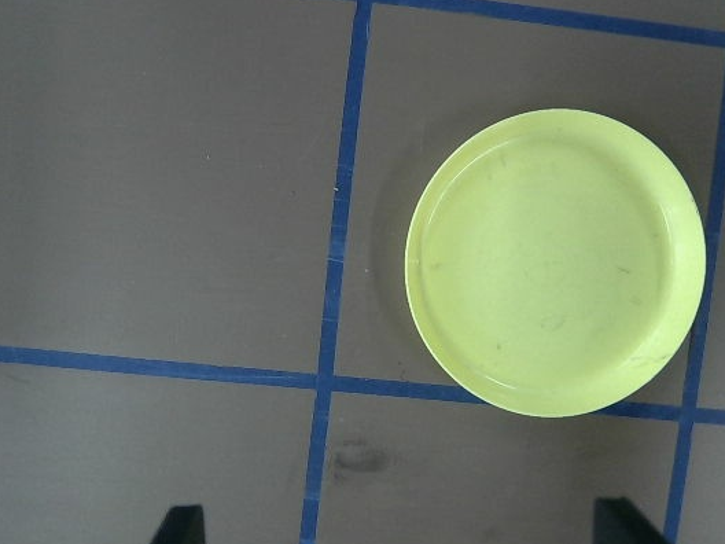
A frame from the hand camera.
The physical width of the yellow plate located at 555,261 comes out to 19 cm.
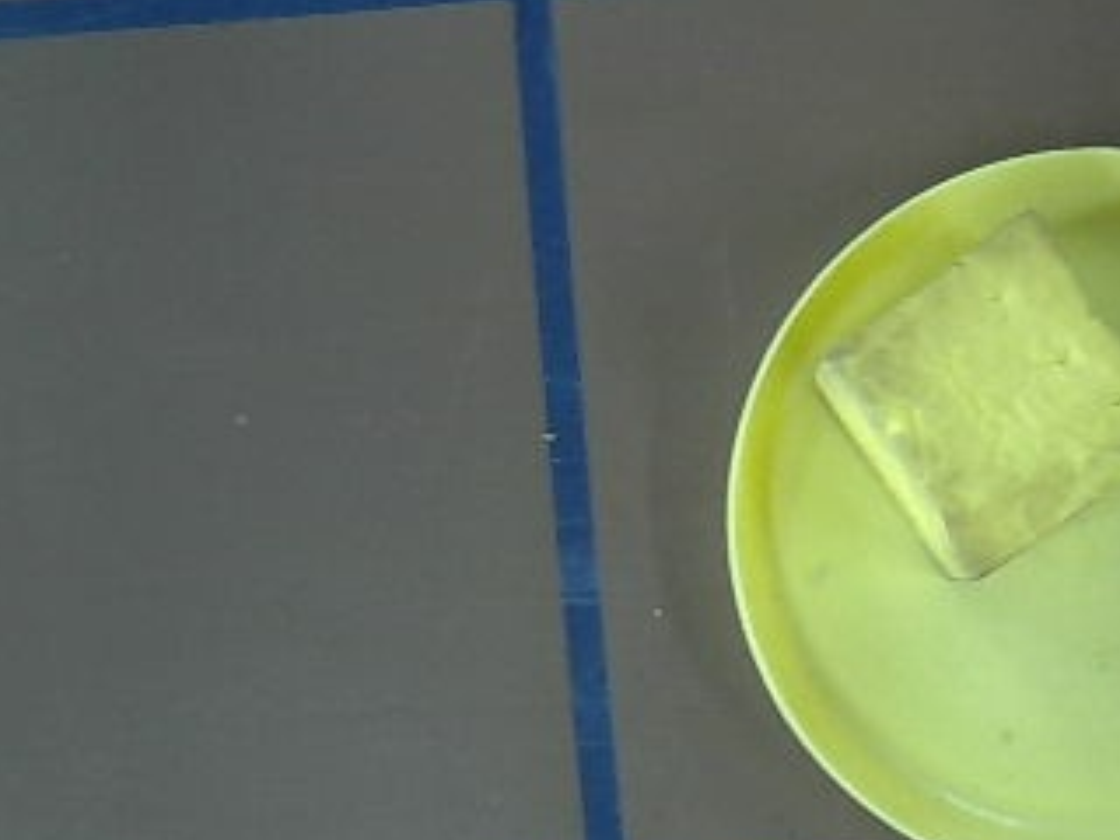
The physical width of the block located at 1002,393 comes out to 6 cm.
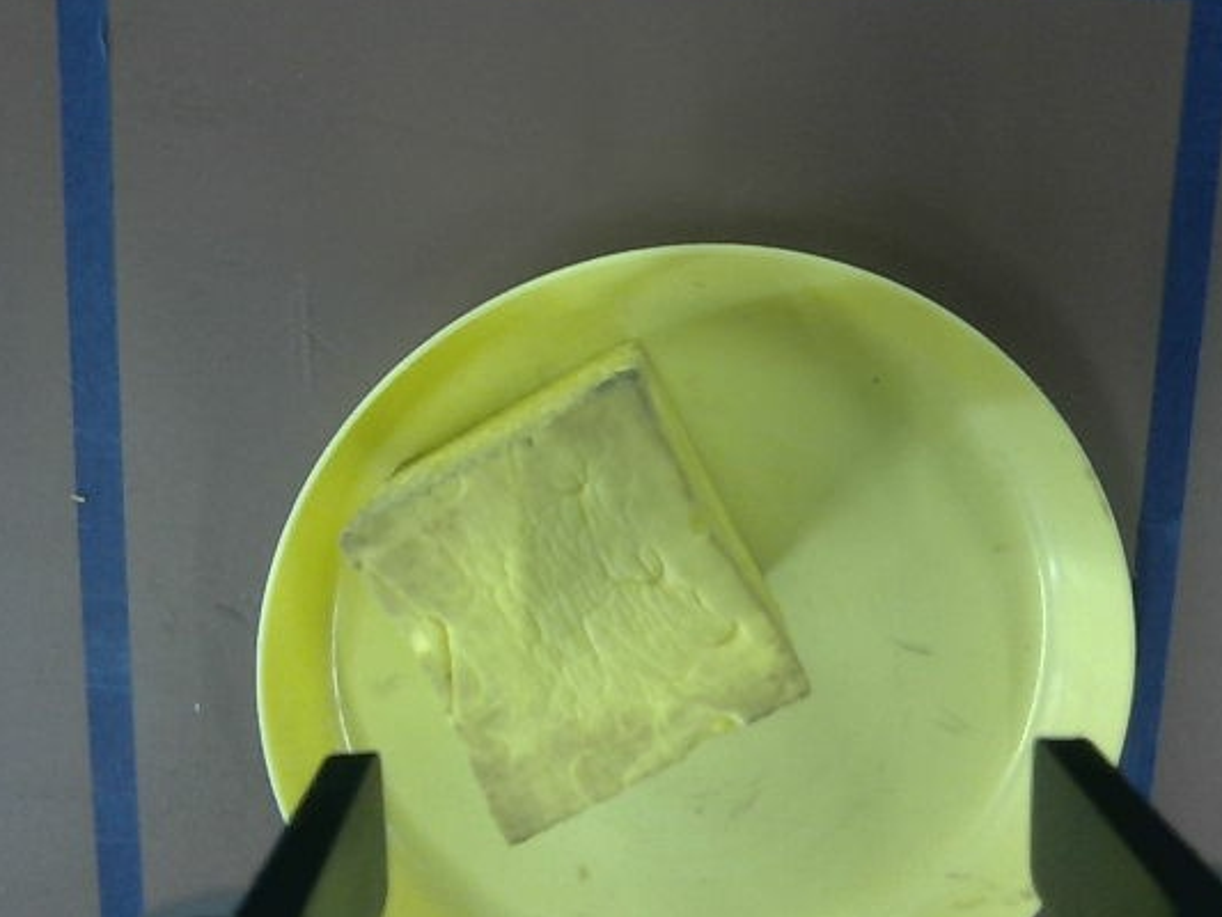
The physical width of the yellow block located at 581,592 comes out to 6 cm.
